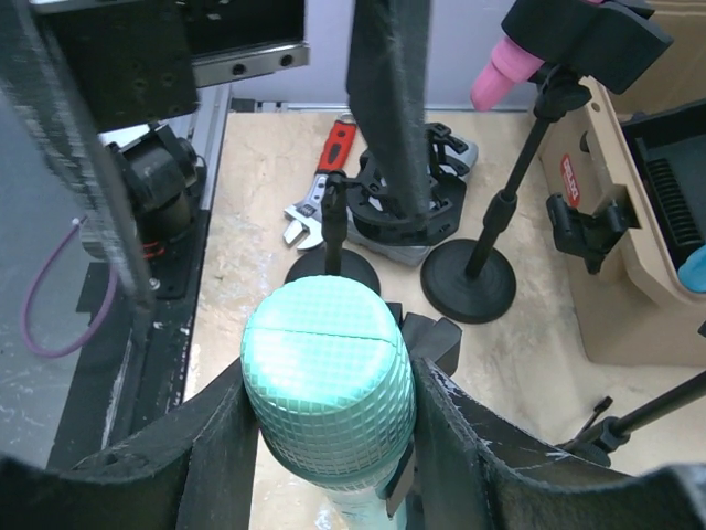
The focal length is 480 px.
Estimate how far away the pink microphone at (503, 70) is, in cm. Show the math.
Actual size ≈ 4.9 cm
Edges: (472, 102), (524, 49)
Size in the image = √((524 − 472)² + (102 − 49)²) = 74 px
Depth = focal length × actual size / size in the image = 480 × 4.9 / 74 = 31.8 cm
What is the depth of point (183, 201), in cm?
54.4
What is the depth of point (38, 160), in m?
0.629
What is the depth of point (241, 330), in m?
0.522
